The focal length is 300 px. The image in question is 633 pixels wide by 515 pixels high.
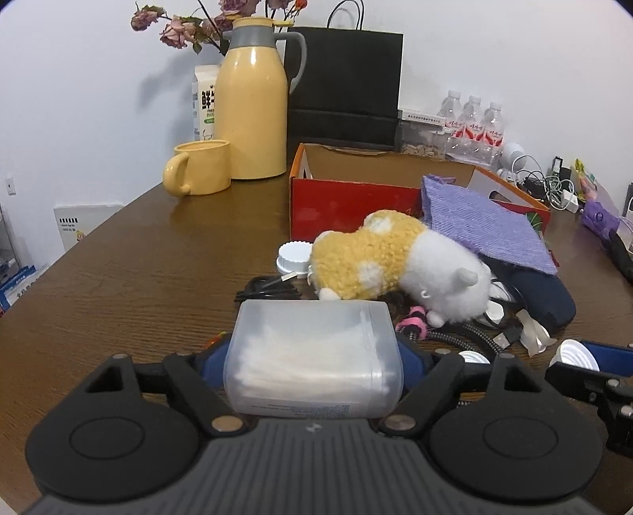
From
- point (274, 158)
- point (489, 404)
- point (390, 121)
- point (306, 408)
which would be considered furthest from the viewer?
point (390, 121)

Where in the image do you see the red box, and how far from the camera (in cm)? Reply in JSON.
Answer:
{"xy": [348, 202], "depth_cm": 28.4}

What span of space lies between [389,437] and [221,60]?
82.6 centimetres

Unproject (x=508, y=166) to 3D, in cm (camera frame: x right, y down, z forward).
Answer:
(52.0, -26.1, 63.8)

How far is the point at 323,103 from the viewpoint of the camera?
56.8cm

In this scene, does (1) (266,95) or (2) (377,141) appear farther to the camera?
(2) (377,141)

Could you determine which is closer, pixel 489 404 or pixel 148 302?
pixel 489 404

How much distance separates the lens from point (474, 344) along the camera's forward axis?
190 millimetres

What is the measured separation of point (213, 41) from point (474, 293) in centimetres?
65.7

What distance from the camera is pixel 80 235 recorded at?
0.89 m

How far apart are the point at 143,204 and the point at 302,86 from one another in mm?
406

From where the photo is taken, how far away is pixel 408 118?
0.53 m

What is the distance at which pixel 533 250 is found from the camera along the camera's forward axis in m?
0.22

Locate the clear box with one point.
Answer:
[313,357]

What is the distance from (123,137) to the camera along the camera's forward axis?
709mm

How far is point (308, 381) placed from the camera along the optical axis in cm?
11.2

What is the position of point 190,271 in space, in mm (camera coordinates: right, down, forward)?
(-116, 7, 260)

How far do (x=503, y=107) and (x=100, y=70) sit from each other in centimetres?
120.1

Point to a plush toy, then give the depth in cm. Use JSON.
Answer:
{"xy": [400, 266], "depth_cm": 20.5}

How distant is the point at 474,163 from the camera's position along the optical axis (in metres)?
0.58
